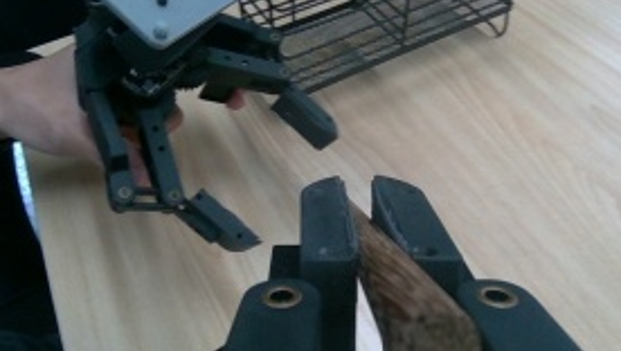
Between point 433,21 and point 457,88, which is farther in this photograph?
point 433,21

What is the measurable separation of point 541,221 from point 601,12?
0.808ft

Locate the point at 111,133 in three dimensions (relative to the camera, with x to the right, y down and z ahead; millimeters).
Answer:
(-92, -19, 228)

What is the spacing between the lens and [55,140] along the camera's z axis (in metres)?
0.27

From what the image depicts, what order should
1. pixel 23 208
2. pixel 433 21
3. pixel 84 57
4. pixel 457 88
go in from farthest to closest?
pixel 23 208 > pixel 433 21 > pixel 457 88 > pixel 84 57

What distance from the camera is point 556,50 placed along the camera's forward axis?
1.323 feet

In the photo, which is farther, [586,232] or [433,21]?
[433,21]

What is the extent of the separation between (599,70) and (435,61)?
127mm

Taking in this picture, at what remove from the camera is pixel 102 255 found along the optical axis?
0.31m

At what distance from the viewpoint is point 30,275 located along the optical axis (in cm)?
51.2

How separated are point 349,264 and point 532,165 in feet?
0.95

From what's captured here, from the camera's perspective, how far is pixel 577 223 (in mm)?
296

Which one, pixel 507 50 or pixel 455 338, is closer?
pixel 455 338

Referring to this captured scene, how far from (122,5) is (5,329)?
0.41m

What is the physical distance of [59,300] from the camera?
0.29m

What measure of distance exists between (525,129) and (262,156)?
189 millimetres

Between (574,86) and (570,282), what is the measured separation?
0.569 feet

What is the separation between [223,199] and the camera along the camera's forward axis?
1.083ft

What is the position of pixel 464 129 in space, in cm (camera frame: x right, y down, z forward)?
(11.1, -3.3, 35.3)

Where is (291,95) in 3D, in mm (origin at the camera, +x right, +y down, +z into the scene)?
(-11, -45, 276)

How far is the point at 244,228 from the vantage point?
0.24 metres

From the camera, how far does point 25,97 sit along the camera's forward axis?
274 millimetres

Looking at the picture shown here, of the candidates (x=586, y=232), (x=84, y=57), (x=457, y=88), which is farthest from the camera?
(x=457, y=88)
